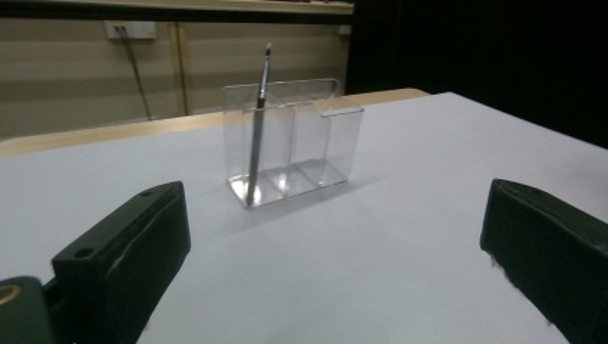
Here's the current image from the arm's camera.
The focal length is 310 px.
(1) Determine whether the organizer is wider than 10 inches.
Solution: no
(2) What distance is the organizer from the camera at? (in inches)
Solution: The organizer sits about 11.1 inches away.
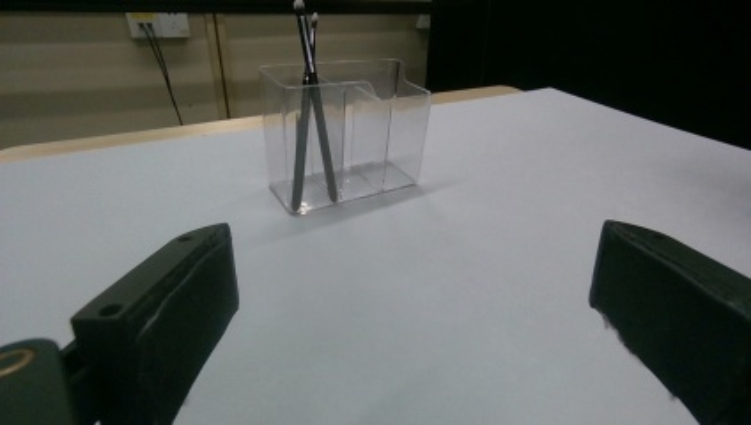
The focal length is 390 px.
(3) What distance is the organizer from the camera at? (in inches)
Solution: The organizer sits about 12.1 inches away.
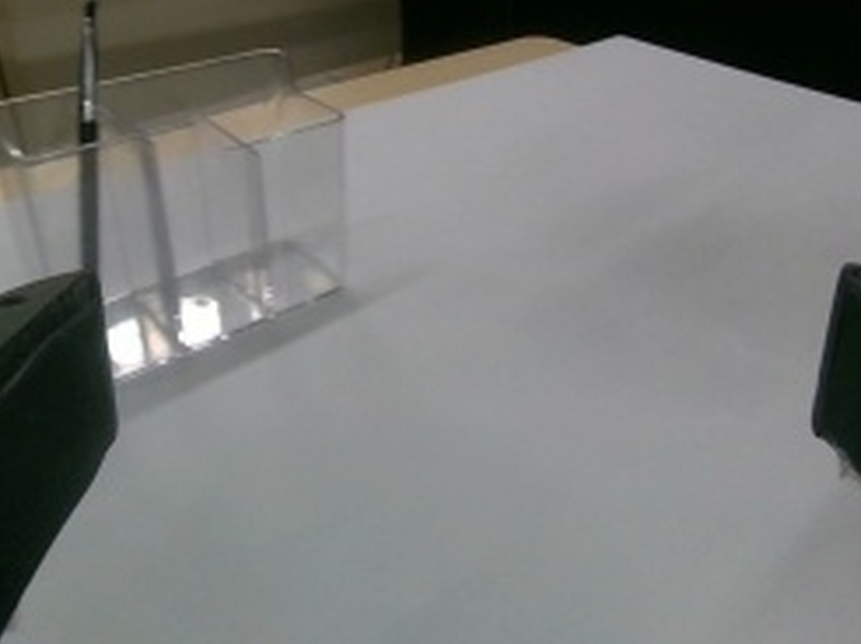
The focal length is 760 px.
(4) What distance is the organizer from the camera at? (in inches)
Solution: The organizer sits about 11.1 inches away.
